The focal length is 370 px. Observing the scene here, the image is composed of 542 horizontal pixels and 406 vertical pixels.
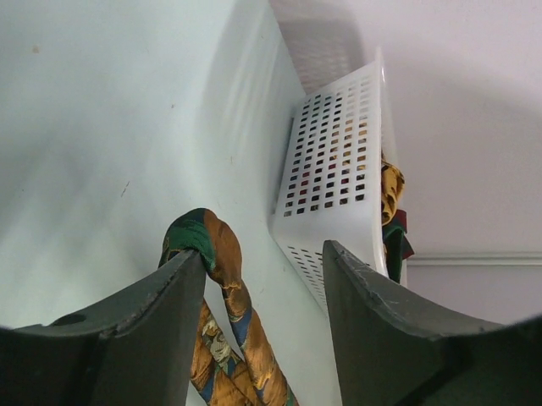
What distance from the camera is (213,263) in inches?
5.64

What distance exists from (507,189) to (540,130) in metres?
0.164

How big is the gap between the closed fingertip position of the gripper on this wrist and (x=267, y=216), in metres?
0.196

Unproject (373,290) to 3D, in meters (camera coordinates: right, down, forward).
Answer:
(0.026, 0.022, 0.090)

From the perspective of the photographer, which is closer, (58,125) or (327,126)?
(58,125)

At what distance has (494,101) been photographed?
1.571 ft

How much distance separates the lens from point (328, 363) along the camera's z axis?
1.693ft

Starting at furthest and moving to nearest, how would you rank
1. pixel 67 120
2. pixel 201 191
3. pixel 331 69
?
1. pixel 331 69
2. pixel 201 191
3. pixel 67 120

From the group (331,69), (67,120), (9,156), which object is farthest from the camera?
(331,69)

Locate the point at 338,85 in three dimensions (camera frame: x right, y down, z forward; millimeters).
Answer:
(74, -130, 400)

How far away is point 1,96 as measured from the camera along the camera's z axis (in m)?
0.127

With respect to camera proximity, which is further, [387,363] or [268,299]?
[268,299]

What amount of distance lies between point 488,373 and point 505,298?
1002 mm

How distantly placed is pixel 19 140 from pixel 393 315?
13.9 centimetres

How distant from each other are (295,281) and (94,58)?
30.5 cm

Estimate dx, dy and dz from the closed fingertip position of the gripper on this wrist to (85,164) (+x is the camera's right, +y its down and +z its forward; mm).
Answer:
(-78, -35, 10)

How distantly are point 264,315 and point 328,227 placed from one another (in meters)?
0.099

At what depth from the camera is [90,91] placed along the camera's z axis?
0.164m

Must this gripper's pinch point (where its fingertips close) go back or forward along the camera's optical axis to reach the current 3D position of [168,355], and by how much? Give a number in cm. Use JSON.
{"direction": "back", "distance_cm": 5.7}

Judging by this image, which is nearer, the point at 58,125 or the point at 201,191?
the point at 58,125

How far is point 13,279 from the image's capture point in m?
0.128

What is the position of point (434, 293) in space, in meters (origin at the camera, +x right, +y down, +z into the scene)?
(0.416, 0.230, 0.930)

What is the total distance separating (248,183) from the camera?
311 mm

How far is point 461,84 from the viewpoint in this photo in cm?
46.1

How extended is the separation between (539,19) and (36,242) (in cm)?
48.5

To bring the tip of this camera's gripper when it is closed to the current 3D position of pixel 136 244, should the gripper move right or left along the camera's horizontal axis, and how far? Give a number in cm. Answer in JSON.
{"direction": "left", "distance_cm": 6.4}

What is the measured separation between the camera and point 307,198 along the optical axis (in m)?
0.328
